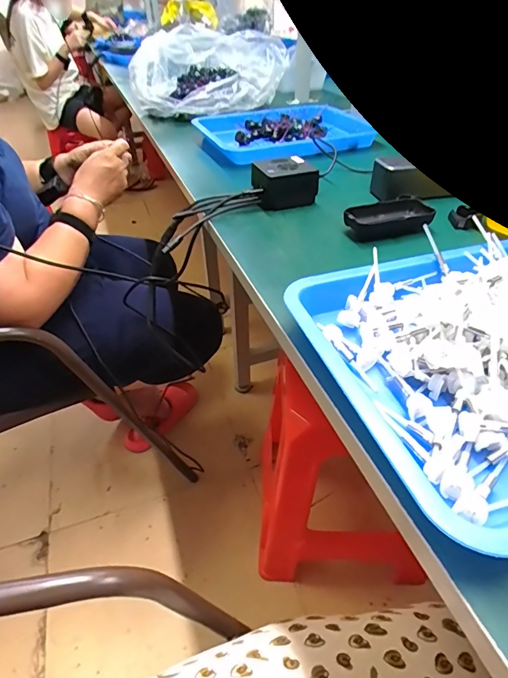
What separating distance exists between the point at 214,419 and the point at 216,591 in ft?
1.54

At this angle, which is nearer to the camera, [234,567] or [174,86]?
[234,567]

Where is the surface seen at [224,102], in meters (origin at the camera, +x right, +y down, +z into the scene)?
(-0.070, -0.562, 0.984)

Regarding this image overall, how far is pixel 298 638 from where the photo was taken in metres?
0.39

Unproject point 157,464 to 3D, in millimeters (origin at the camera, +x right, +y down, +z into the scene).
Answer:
(-271, 351, 1161)

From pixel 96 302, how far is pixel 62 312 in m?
0.10

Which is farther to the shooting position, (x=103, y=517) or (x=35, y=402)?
(x=103, y=517)

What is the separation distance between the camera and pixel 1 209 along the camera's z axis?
0.56 metres

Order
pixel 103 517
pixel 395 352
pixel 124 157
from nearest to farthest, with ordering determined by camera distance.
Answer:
pixel 395 352 < pixel 124 157 < pixel 103 517

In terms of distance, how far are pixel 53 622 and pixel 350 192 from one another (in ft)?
3.21

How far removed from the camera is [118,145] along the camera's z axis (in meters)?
0.73

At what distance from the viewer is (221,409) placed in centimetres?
127.0

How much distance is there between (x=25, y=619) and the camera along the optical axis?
836 mm

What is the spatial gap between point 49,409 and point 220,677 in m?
0.59

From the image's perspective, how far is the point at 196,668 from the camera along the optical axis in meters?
0.37

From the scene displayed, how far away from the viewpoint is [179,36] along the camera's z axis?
3.410 ft

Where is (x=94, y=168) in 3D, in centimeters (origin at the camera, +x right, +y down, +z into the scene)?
(-28.2, -30.1, 73.2)

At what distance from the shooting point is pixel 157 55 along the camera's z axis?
1.01 meters

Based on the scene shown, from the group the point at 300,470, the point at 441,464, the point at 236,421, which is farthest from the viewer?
the point at 236,421

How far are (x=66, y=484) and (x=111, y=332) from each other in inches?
22.89

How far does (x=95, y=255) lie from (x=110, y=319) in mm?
322

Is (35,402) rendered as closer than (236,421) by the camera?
Yes

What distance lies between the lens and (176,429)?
1.24m
